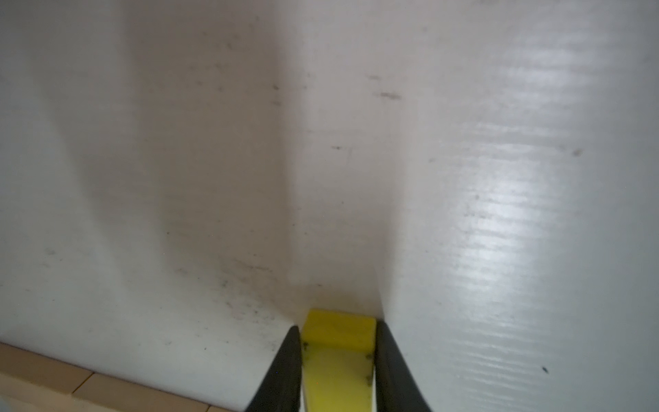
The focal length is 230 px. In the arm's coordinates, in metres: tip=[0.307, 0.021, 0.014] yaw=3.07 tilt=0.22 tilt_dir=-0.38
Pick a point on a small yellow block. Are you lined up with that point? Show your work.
Small yellow block: pixel (339, 330)
Spot straight below the gripper: (334, 334)
Error right in the picture: about 0.002 m
Error up in the picture: about 0.007 m
Picture right, in the arm's axes = (cos(yaw), sin(yaw)) = (cos(3.07), sin(3.07)) = (-0.997, 0.072)
Picture up, in the arm's axes = (-sin(yaw), cos(yaw)) = (-0.072, -0.997)
Move = error right * picture right + error up * picture up = 0.002 * (-0.997, 0.072) + 0.007 * (-0.072, -0.997) = (-0.002, -0.007) m
New position = tip + move = (0.307, 0.021) + (-0.002, -0.007) = (0.305, 0.014) m
Distance to move = sqrt((-0.002)^2 + (-0.007)^2) = 0.007 m
Lined up (within 0.02 m)? 0.007 < 0.02, so yes
